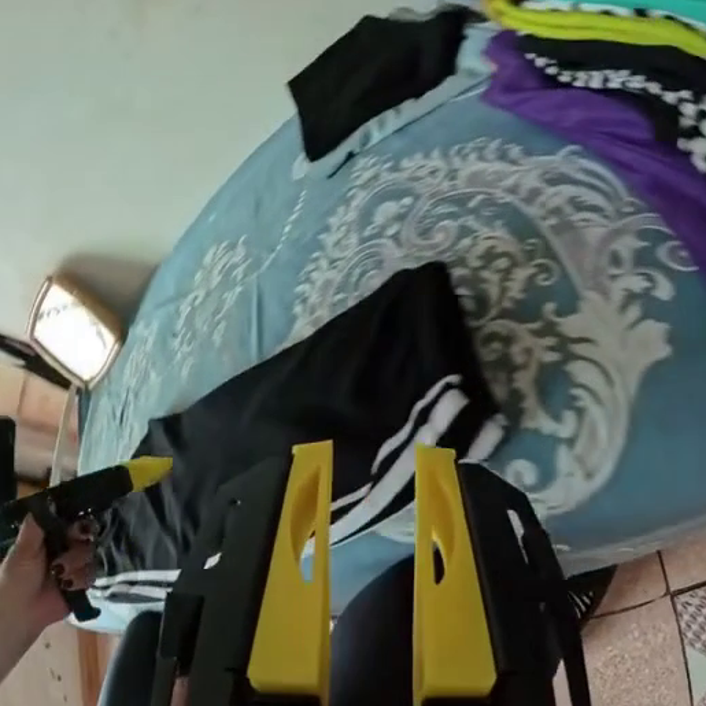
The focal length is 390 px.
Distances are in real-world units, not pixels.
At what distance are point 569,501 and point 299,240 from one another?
1.789ft

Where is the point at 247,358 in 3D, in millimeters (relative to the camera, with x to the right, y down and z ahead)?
(-162, 4, 590)

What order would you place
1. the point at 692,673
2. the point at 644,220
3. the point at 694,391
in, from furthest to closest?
1. the point at 692,673
2. the point at 644,220
3. the point at 694,391

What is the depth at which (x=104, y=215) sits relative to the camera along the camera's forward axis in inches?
44.70

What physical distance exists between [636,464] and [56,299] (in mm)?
1723

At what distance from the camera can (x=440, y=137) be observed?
49.4 centimetres

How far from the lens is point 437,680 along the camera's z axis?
0.047 metres

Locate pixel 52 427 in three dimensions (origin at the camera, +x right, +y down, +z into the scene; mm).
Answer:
(-2033, 357, 2147)

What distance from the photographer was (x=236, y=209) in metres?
0.958

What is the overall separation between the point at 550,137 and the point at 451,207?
0.136 metres

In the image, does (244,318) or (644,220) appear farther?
(244,318)

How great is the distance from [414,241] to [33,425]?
282.1 cm

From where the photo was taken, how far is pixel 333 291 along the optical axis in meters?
0.498

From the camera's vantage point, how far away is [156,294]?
1219 mm

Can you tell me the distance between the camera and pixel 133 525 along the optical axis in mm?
629

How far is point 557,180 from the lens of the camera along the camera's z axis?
1.099ft

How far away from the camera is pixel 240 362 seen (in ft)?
1.977

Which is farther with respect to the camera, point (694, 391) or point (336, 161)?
point (336, 161)

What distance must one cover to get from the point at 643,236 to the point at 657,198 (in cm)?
4.0

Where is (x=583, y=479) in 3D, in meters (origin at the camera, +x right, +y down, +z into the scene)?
(0.154, 0.076, 0.218)

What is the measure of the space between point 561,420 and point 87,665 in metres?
4.059

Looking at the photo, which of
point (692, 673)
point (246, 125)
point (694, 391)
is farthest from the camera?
point (246, 125)

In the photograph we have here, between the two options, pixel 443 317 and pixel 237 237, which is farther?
pixel 237 237
